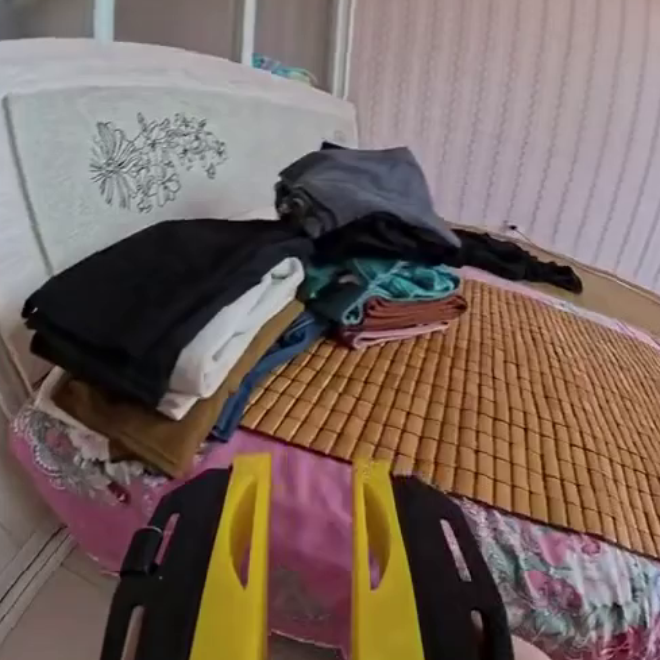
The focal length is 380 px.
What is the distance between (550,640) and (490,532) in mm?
150

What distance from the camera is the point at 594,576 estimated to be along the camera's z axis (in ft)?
1.042

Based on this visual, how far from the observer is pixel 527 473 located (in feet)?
1.493

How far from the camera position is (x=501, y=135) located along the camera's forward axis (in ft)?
6.628

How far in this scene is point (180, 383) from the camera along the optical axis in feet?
1.341

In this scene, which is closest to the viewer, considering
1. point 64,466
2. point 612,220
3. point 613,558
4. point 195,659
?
point 195,659

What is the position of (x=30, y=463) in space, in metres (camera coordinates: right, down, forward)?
(-0.512, 0.187, 0.496)

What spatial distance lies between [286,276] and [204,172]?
2.121 ft

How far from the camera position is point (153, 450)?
0.409 metres

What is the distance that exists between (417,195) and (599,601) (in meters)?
0.760

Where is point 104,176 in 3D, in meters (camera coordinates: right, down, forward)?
(-0.453, -0.353, 0.708)

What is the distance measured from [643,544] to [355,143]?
7.774 ft

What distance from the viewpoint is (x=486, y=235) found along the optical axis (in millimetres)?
1543

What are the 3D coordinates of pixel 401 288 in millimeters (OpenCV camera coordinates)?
(127, -78, 692)

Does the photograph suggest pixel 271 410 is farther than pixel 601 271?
No

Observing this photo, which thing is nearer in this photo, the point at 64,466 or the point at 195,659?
the point at 195,659

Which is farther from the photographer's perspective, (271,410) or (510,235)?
(510,235)

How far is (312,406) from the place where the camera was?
0.545m

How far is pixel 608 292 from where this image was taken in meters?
1.548

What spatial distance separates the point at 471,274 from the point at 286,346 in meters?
0.892

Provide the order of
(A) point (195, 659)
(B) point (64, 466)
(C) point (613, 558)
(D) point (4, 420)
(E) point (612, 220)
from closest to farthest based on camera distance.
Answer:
(A) point (195, 659) < (C) point (613, 558) < (B) point (64, 466) < (D) point (4, 420) < (E) point (612, 220)

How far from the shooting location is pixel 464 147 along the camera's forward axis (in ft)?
6.962

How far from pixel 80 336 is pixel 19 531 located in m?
0.738
